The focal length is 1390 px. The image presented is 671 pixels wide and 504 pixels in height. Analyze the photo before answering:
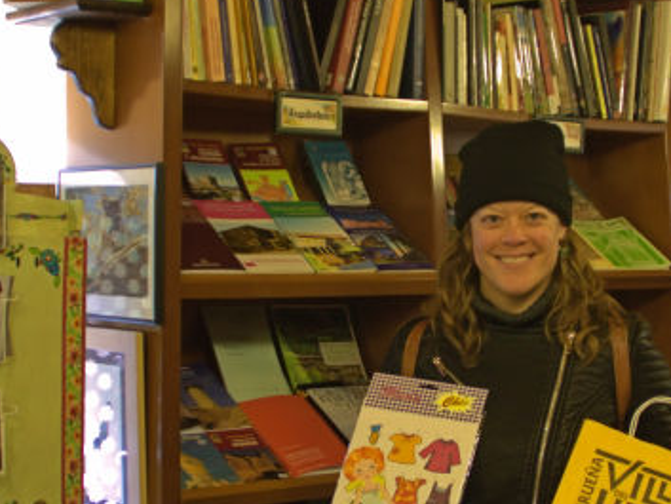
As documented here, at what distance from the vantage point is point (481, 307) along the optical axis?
2.14m

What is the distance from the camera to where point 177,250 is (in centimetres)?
258

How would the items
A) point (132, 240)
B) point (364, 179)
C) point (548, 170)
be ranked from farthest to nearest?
1. point (364, 179)
2. point (132, 240)
3. point (548, 170)

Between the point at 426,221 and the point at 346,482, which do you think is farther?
the point at 426,221

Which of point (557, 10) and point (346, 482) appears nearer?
point (346, 482)

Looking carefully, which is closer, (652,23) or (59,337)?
(59,337)

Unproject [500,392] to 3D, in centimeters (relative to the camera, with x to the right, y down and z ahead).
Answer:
(25, 21, 209)

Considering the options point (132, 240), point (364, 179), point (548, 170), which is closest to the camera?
point (548, 170)

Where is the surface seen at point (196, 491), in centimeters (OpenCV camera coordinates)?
(-25, 44, 259)

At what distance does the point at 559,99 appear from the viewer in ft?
10.8

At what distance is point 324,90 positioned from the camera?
2.88 metres

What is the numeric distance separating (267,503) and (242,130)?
83 cm

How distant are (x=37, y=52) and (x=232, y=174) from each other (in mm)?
467

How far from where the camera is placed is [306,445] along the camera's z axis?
281 centimetres

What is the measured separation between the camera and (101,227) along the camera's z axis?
2.73 m

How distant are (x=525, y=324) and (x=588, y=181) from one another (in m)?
1.65

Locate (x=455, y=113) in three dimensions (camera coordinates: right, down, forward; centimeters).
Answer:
(26, -30, 304)

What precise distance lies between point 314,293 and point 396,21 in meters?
0.63

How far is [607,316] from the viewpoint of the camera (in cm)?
212

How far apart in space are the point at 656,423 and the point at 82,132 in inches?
53.1

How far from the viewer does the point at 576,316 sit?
6.87 ft

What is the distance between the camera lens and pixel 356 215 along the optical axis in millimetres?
3045

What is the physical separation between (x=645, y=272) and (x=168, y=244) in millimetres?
1310
